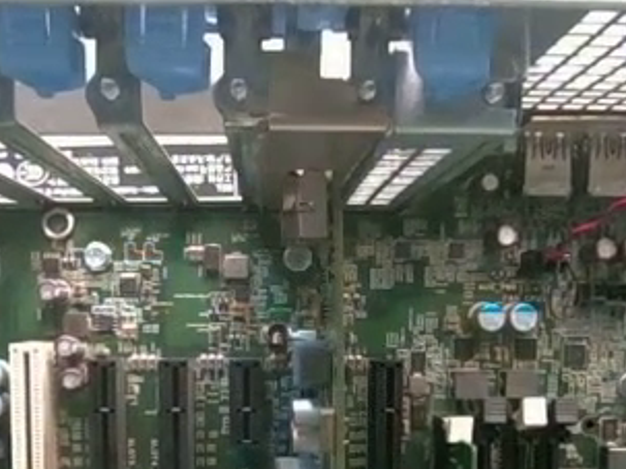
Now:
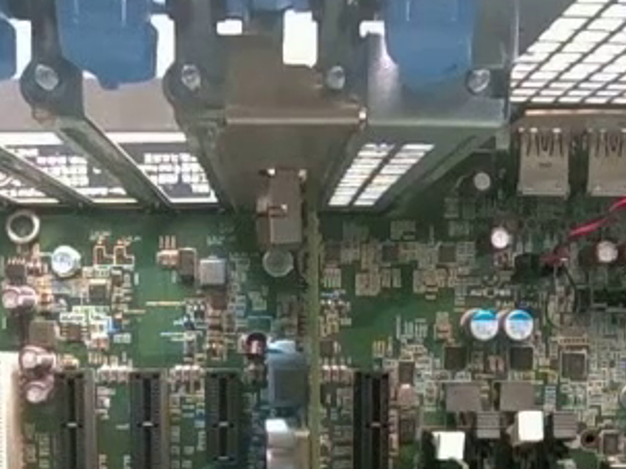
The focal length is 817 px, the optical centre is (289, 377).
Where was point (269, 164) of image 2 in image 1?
[299, 165]
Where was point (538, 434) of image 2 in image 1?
[542, 420]
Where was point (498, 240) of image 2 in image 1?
[505, 238]
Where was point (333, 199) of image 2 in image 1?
[352, 198]
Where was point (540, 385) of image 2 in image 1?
[543, 374]
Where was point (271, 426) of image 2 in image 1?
[298, 406]
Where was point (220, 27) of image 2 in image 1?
[264, 45]
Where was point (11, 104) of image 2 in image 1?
[76, 111]
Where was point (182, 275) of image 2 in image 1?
[208, 270]
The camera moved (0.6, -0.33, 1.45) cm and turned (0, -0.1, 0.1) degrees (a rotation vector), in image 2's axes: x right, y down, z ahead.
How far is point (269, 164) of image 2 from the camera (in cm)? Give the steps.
In image 1: (299, 165)
Lens distortion: small
Without the rotation = (299, 165) rotated by (0, 0.1, -0.1) degrees = (300, 165)
Shift in x = 300 − 269 = 31 px
Pixels from centre = 300 − 289 = 11 px
Depth = (focal length × move right − pixels from centre × move ahead) ÷ shift = (817 × 0.6 − 11 × 1.45) ÷ 31 = (490.2 − 15.95) ÷ 31 = 474.25 ÷ 31 = 15.3 cm
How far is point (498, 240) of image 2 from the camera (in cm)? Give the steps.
In image 1: (505, 238)
Lens distortion: small
Without the rotation = (505, 238) rotated by (0, 0.1, -0.1) degrees = (506, 238)
Shift in x = 506 − 498 = 8 px, too small to triangulate
Depth by eye ≈ 21.9 cm
